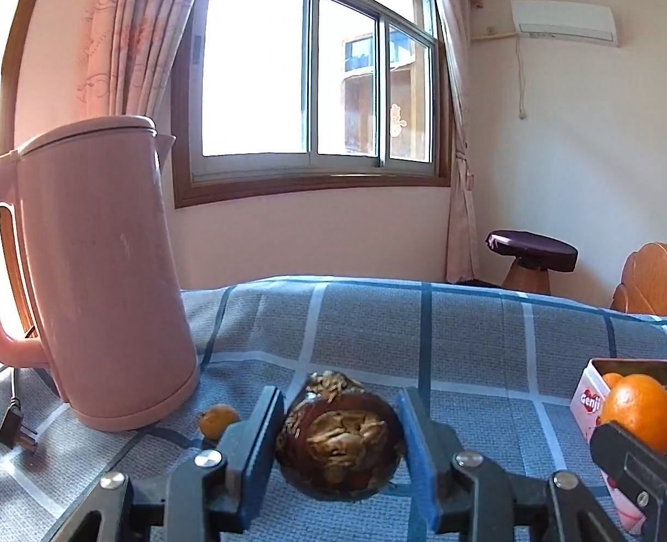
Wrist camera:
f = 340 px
Which of the tall pink kettle at (98, 288) or the blue checked tablecloth at (457, 353) is the shorter distance from the camera?
Options: the tall pink kettle | the blue checked tablecloth
the tall pink kettle
How much farther into the scene does the spot at (487, 252) lie than the dark brown mangosteen at (339, 442)?
Options: 1.562m | 2.283m
2.283m
So how far is the blue checked tablecloth at (457, 353) from the tall pink kettle at (98, 288)?
Options: 0.290m | 0.481m
0.290m
What's the distance to the spot at (431, 489) from the camera position?
Options: 0.014m | 0.039m | 0.024m | 0.064m
0.064m
nearer the camera? the spot at (496, 73) or the spot at (386, 316)
Options: the spot at (496, 73) | the spot at (386, 316)
the spot at (386, 316)
the spot at (296, 474) further from lens than the spot at (388, 261)
Options: Yes | No
No
Looking at this photo, what's the depth of the spot at (407, 247)?
Options: 0.894m | 1.950m
1.950m
